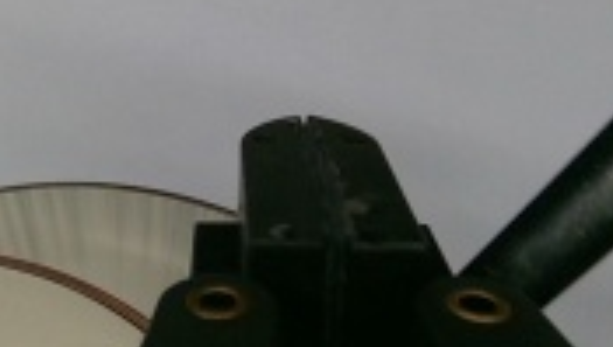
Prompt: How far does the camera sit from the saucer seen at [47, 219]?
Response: 164 mm

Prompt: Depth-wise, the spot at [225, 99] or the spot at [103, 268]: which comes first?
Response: the spot at [103, 268]

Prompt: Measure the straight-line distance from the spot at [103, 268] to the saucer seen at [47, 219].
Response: 17 mm

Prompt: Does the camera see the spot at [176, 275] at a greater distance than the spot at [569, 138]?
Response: no

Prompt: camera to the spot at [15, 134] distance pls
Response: 202 mm

